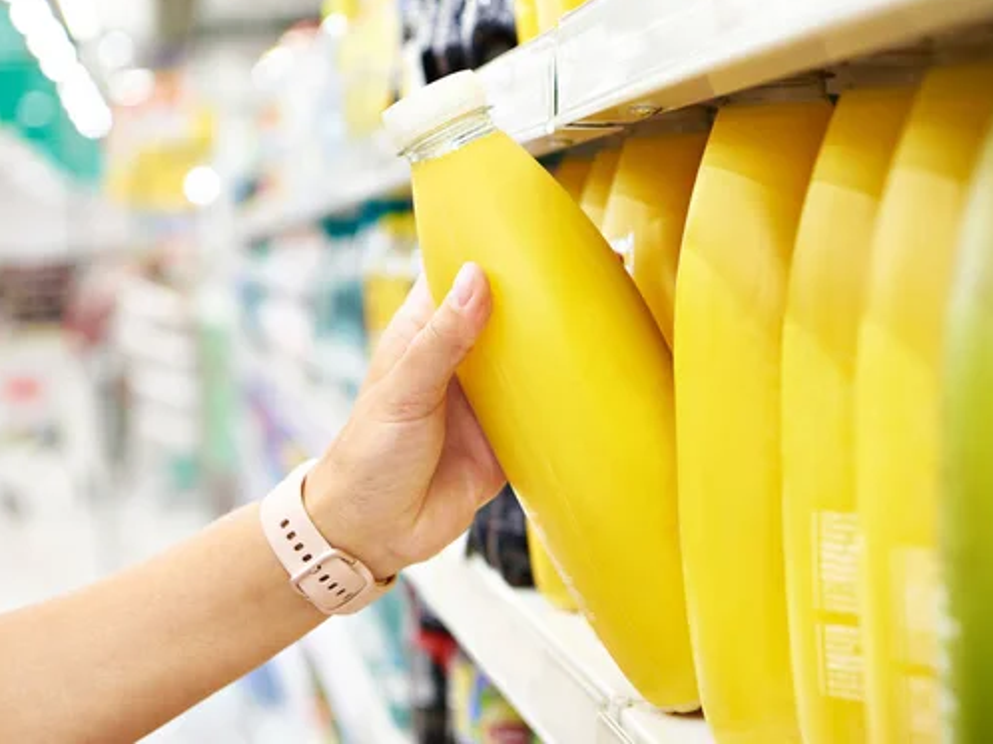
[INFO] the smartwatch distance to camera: 31 inches
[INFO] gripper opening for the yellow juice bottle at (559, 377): 3 inches
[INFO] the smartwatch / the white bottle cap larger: the smartwatch
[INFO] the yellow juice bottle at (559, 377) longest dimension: 9 inches
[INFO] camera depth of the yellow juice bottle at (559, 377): 26 inches
